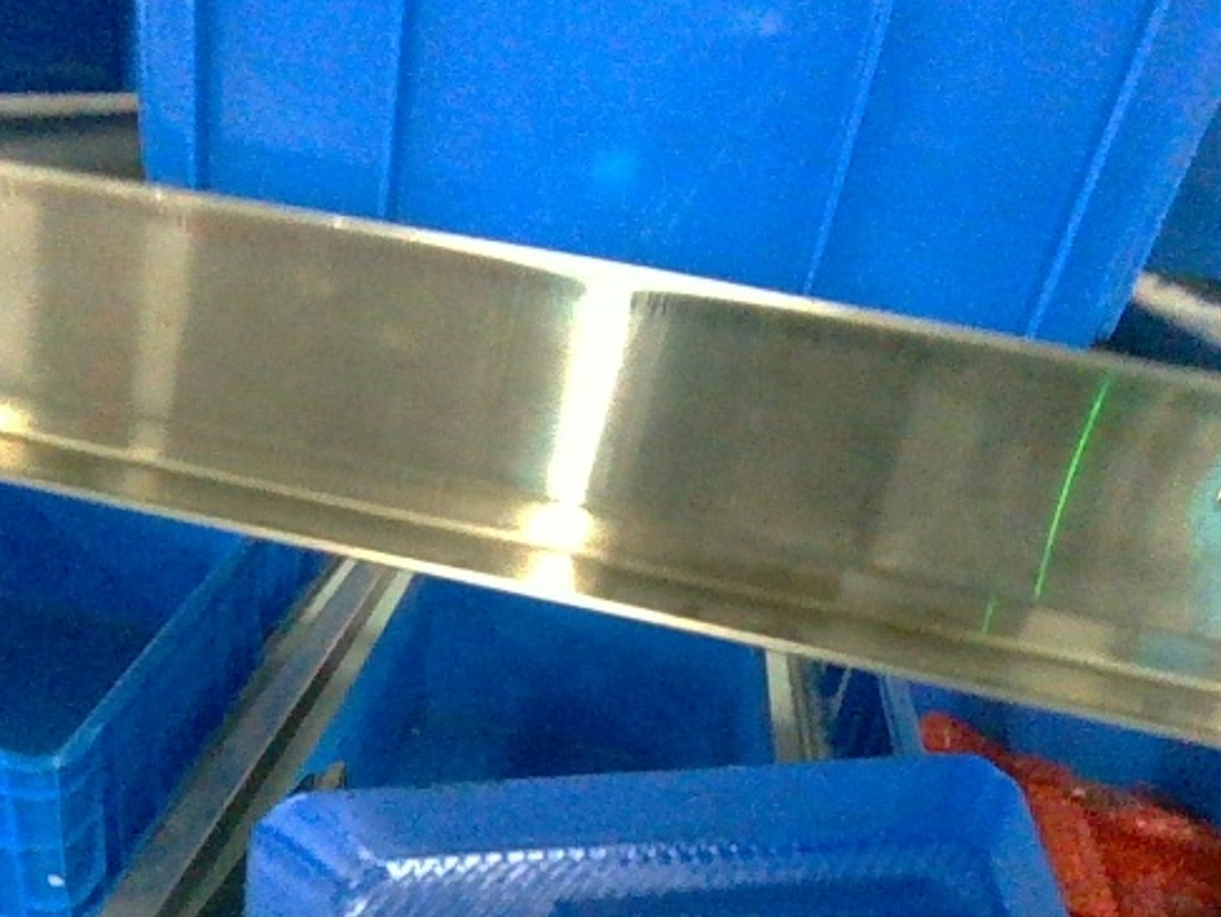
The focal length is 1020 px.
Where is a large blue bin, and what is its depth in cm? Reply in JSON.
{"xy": [950, 141], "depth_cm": 27.9}
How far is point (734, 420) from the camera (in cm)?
26.9
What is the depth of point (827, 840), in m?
0.065
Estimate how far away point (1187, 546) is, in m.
0.264
